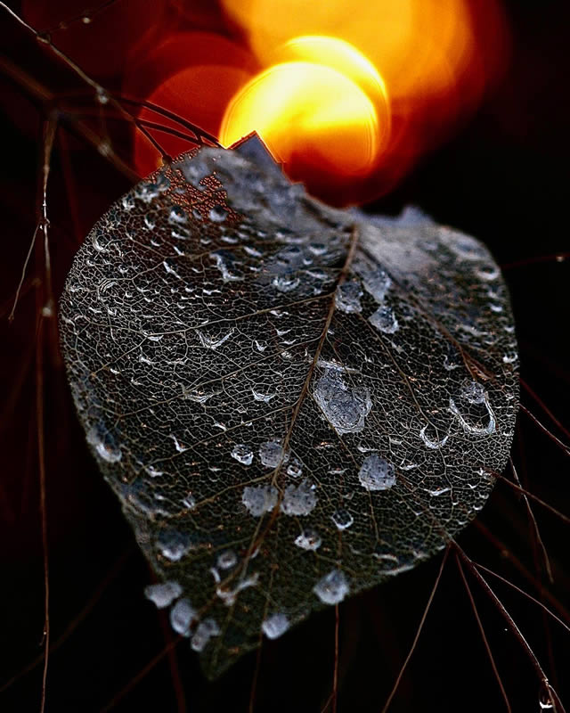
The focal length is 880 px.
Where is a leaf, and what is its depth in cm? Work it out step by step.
Position in the image: (283, 392)
Opposite edges: (185, 156), (368, 584)
Span in pixels = √((368 − 185)² + (584 − 156)²) = 465 px
True span ≈ 4.9 cm
Distance from the camera = focal length × true span ÷ span in pixels = 880 × 4.9 ÷ 465 = 9.3 cm
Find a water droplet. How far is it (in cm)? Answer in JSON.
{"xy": [342, 402], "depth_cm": 9.4}
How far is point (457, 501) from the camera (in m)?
0.092
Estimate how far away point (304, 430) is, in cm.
9.2
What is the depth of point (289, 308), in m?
0.097
